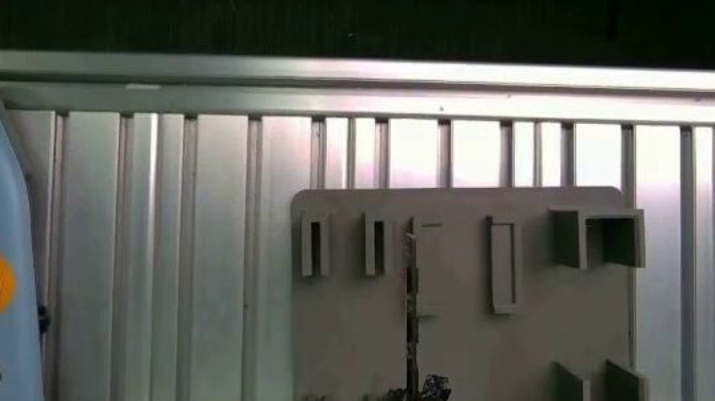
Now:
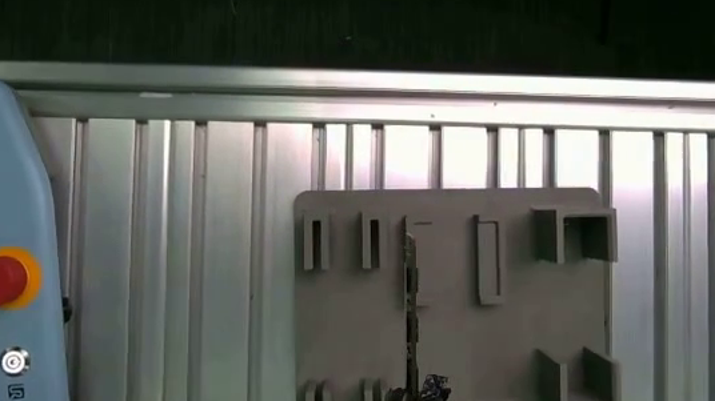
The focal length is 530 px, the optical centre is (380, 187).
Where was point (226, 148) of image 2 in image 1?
[218, 144]
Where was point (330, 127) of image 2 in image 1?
[330, 121]
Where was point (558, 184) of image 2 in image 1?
[578, 183]
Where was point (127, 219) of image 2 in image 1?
[111, 220]
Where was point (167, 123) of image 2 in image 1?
[154, 116]
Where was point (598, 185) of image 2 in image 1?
[621, 184]
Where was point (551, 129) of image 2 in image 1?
[570, 124]
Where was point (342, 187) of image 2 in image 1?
[343, 185]
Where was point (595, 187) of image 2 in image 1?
[618, 186]
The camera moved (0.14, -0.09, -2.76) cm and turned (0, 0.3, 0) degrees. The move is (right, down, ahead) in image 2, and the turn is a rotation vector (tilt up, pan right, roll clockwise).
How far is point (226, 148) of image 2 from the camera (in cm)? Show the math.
Same point in image 1: (218, 144)
Lens distortion: small
With the camera's turn undone = (218, 144) rotated by (0, -0.3, 0) degrees = (215, 144)
Disparity in x = 215 − 226 = -11 px
Pixels from centre = 215 − 380 = -165 px
Depth = (focal length × move right − pixels from centre × move ahead) ÷ disparity = (530 × 0.14 − (-165) × (-2.76)) ÷ (-11) = (74.2 − 455.4) ÷ (-11) = -381.2 ÷ (-11) = 34.7 cm
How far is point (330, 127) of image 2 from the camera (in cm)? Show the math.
Same point in image 1: (330, 121)
Lens distortion: small
With the camera's turn undone = (330, 121) rotated by (0, -0.3, 0) degrees = (327, 121)
Disparity in y = 121 − 127 = -6 px, too small to triangulate
Depth ≈ 35.7 cm
